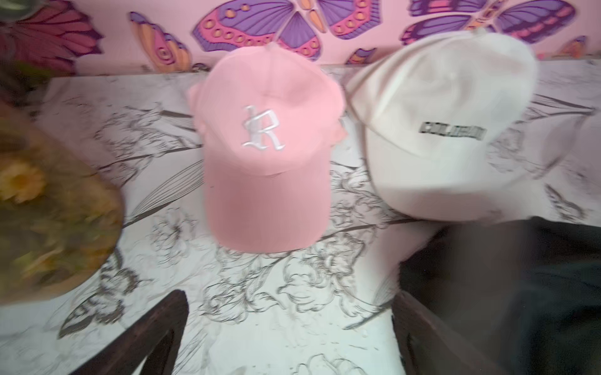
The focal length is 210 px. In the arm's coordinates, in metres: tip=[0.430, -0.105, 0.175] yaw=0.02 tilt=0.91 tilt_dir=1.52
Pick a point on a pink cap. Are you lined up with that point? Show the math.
Pink cap: at (268, 104)
Spot straight below the gripper: (277, 294)
Gap right in the image ≈ -0.018 m
Gap up in the image ≈ 0.155 m
Image right, in the arm's axes = (cos(yaw), sin(yaw)) = (cos(0.02), sin(0.02)) = (1.000, 0.020)
Image up, in the arm's axes = (-sin(yaw), cos(yaw)) = (-0.020, 1.000)
Move = gap right × image right + gap up × image up = -0.018 × (1.000, 0.020) + 0.155 × (-0.020, 1.000) = (-0.021, 0.155) m
Target = tip + move = (0.430, -0.105) + (-0.021, 0.155) = (0.409, 0.050) m
Length of the move = √((-0.021)² + 0.155²) = 0.156 m
Lined up (within 0.02 m)? 0.156 ≥ 0.02, so no
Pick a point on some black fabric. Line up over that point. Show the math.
Black fabric: at (508, 280)
Spot straight below the gripper: (277, 294)
Gap right in the image ≈ 0.185 m
Gap up in the image ≈ 0.011 m
Image right, in the arm's axes = (cos(yaw), sin(yaw)) = (cos(0.02), sin(0.02)) = (1.000, 0.020)
Image up, in the arm's axes = (-sin(yaw), cos(yaw)) = (-0.020, 1.000)
Move = gap right × image right + gap up × image up = 0.185 × (1.000, 0.020) + 0.011 × (-0.020, 1.000) = (0.185, 0.015) m
Target = tip + move = (0.430, -0.105) + (0.185, 0.015) = (0.615, -0.090) m
Length of the move = √(0.185² + 0.015²) = 0.186 m
Lined up before moving (within 0.02 m)? 0.186 ≥ 0.02, so no
